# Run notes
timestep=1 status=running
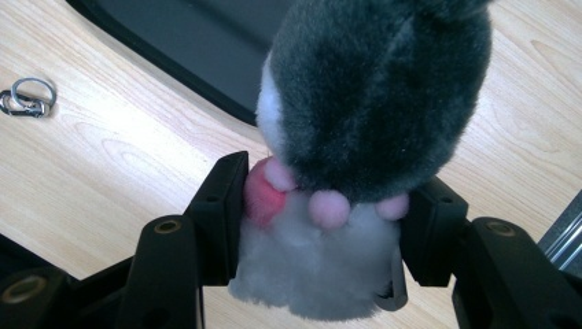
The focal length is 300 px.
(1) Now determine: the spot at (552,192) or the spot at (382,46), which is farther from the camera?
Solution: The spot at (552,192)
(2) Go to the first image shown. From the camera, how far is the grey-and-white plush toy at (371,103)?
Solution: Roughly 6.6 centimeters
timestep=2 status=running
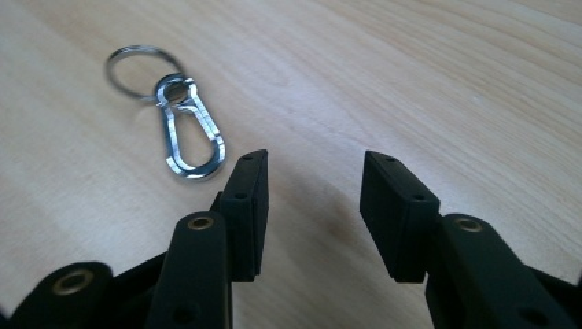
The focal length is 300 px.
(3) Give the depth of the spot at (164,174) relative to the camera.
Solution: Roughly 12.1 centimeters
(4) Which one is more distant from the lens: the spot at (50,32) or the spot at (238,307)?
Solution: The spot at (50,32)
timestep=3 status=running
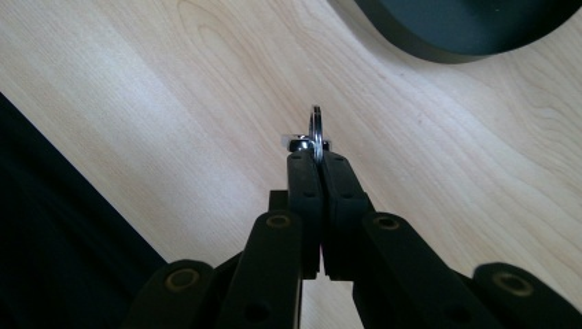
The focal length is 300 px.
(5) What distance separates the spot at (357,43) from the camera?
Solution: Roughly 20.7 centimeters
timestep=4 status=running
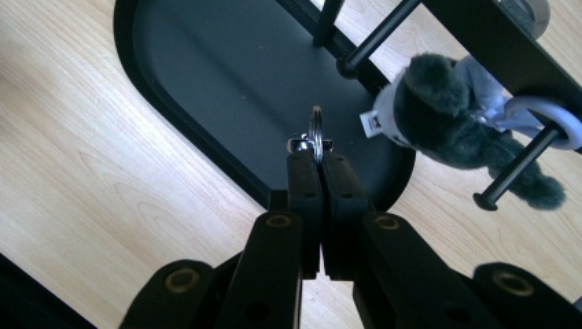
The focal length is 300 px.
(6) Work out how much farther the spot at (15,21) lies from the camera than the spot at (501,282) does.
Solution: Roughly 22.0 centimeters
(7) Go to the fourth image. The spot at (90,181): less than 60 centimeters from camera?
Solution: Yes
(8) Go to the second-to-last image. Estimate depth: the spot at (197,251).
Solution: Roughly 22.6 centimeters
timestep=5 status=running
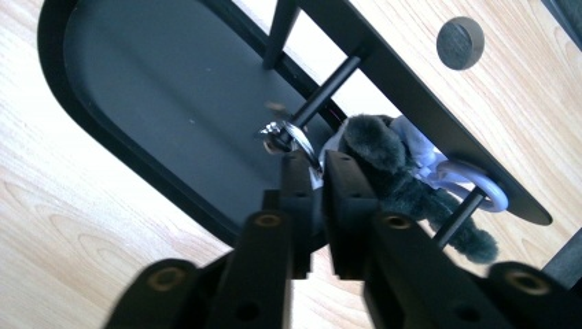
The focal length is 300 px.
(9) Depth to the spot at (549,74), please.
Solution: Roughly 30.1 centimeters
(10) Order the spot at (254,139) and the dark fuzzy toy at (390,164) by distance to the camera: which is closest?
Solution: The dark fuzzy toy at (390,164)
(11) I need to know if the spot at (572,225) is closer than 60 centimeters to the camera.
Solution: Yes
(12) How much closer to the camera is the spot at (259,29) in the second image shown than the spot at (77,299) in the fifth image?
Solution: 13.7 centimeters
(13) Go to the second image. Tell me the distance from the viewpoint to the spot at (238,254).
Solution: Roughly 7.5 centimeters
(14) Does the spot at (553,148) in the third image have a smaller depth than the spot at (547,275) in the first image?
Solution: No
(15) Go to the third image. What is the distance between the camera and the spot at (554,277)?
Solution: Roughly 23.2 centimeters
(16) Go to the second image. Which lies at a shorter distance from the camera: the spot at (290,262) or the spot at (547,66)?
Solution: The spot at (290,262)
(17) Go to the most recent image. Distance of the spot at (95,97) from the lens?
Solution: Roughly 25.7 centimeters
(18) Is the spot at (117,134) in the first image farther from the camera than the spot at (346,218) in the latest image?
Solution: Yes
